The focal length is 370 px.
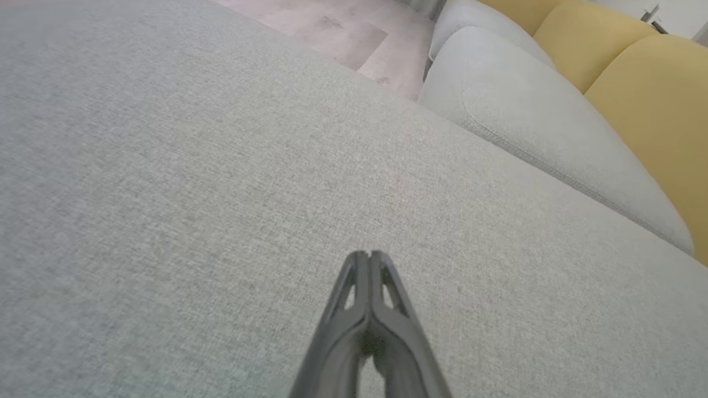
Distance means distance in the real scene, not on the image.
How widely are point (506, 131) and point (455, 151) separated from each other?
0.319m

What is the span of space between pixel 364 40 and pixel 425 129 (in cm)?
171.4

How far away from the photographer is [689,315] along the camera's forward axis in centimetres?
27.8

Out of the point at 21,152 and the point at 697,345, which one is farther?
the point at 697,345

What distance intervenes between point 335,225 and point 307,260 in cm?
3.0

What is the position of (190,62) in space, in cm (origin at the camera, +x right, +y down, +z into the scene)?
(-11.6, -9.6, 26.9)

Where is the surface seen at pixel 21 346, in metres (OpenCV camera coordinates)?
(-0.106, 0.047, 0.110)

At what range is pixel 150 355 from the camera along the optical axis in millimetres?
121

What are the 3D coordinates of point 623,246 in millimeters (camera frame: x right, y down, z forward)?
(253, 44, 325)

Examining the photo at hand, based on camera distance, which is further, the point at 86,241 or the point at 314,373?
the point at 86,241

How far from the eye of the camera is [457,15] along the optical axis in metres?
1.853

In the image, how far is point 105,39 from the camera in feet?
0.837

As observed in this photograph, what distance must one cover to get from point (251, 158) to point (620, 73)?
5.118 ft

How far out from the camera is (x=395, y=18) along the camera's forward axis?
2.661 m

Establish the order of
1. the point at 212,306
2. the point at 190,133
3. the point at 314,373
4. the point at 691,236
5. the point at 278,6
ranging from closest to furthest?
1. the point at 314,373
2. the point at 212,306
3. the point at 190,133
4. the point at 691,236
5. the point at 278,6

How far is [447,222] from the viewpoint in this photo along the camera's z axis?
9.25 inches

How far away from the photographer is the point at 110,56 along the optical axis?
0.785 feet

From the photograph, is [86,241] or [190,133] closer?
[86,241]

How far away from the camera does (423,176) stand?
0.876 feet

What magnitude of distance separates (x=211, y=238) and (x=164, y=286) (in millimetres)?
30

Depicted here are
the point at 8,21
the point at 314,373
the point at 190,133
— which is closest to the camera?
the point at 314,373

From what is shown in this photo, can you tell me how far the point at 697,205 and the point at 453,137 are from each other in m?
0.752

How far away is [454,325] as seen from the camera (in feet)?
0.576
